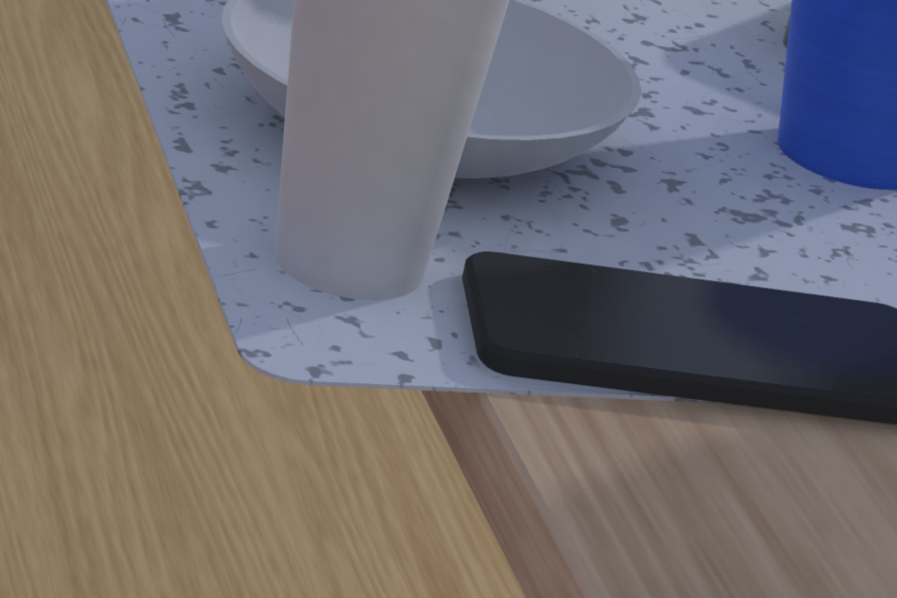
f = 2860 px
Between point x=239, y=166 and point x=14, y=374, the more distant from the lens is point x=14, y=374.
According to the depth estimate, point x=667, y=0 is 116.0cm from the camera.
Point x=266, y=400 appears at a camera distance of 247.5cm.
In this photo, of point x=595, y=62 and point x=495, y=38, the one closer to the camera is point x=495, y=38.
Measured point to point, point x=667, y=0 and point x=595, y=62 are 16.2cm apart.
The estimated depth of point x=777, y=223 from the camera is 97.5cm.
